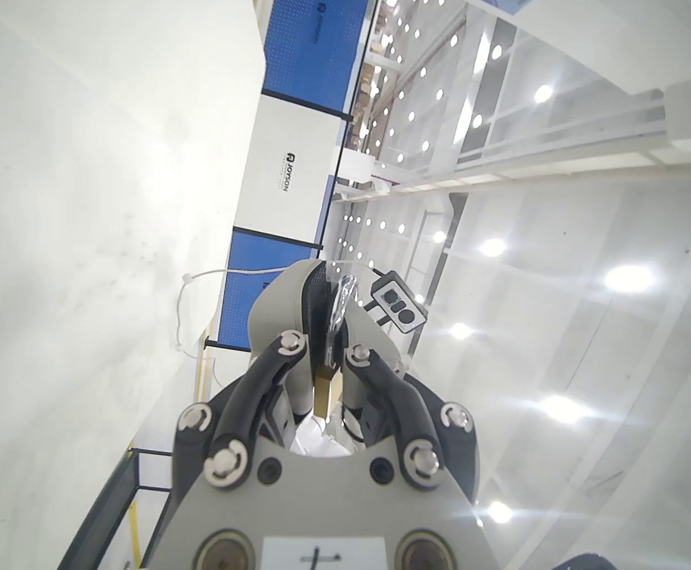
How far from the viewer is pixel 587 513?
4.965 metres

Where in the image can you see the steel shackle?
(342, 303)

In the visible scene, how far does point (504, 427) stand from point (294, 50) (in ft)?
26.865

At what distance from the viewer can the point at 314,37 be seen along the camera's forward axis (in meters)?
2.477

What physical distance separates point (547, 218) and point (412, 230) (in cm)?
420.1

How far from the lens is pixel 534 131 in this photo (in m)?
5.882

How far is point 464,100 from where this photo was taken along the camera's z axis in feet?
23.389

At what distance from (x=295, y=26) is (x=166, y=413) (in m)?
3.863

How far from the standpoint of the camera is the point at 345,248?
10.988m

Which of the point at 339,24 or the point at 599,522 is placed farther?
the point at 599,522

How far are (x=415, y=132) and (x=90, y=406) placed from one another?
408.95 inches

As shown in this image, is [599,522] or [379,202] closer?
[599,522]

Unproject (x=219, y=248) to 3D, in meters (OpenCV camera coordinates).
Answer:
(-0.263, -0.078, 0.546)

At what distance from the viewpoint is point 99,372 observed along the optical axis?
0.213 meters

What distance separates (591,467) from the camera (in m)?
4.957

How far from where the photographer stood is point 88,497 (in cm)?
22.9

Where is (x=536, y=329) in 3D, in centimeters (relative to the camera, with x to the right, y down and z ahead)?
(429.7, 99.5, 605.7)

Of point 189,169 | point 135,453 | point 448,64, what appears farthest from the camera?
point 448,64
